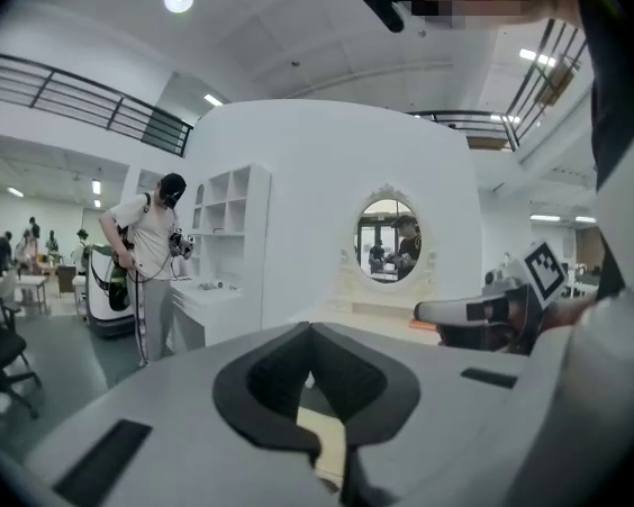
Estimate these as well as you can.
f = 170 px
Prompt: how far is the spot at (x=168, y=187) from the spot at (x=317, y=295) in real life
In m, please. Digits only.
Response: 1.32

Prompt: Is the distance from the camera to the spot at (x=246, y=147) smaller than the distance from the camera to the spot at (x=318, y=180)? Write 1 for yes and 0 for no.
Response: 0

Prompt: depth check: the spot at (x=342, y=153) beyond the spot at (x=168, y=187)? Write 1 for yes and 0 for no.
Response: 1

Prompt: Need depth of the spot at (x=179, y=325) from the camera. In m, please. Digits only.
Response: 1.22

